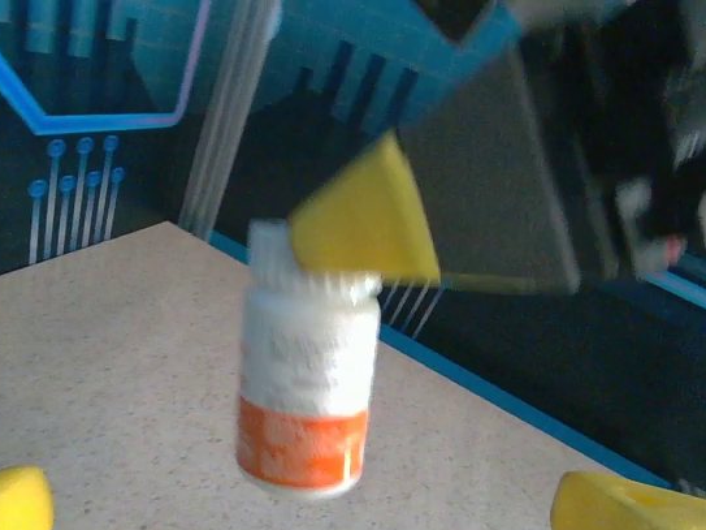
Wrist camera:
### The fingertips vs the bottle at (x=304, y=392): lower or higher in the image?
lower

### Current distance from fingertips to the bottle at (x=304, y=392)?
about 5.3cm

